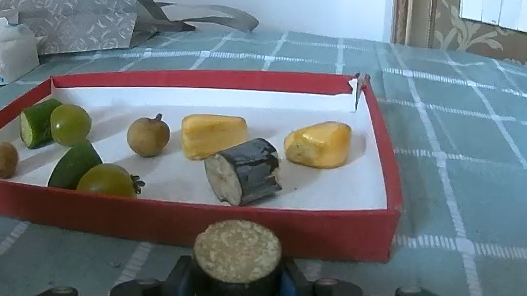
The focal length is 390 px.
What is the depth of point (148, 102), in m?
0.36
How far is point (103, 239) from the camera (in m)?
0.21
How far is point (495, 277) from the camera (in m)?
0.17
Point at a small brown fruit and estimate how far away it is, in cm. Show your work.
Pixel: (148, 136)
Opposite edges: (127, 141), (170, 132)
Span in pixels = √((170 - 127)² + (141 - 132)²) = 44 px
True span ≈ 3.2 cm
Depth = focal length × true span / span in pixels = 390 × 3.2 / 44 = 28.4 cm
